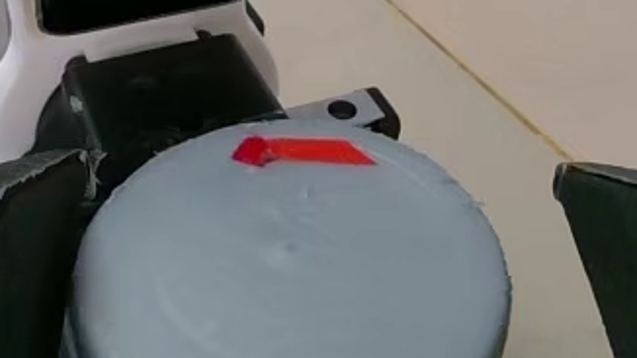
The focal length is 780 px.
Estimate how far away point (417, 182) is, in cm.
9.6
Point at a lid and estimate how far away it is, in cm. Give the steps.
Pixel: (292, 302)
Edges: (77, 272), (503, 346)
Size in pixels = √((503 - 77)² + (346 - 272)²) = 432 px
Real size ≈ 4.6 cm
Depth = focal length · real size / size in pixels = 780 · 4.6 / 432 = 8.3 cm
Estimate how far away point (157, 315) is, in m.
0.081
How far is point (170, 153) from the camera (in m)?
0.101
